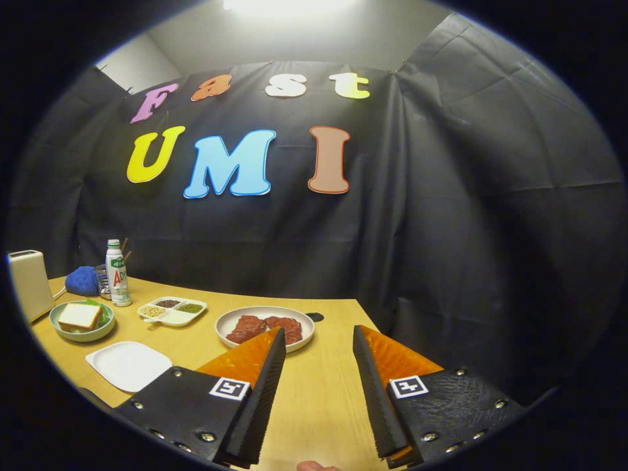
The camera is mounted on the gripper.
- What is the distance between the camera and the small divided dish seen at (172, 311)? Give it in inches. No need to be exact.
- 16 inches
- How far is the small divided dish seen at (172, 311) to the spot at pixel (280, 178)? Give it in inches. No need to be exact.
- 23 inches
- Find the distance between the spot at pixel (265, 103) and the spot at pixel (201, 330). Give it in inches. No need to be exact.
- 37 inches
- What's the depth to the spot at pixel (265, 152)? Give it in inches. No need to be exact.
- 28 inches
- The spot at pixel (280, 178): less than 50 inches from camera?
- yep
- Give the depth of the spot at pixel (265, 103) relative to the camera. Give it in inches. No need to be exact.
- 29 inches
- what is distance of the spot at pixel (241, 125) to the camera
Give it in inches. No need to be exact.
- 28 inches
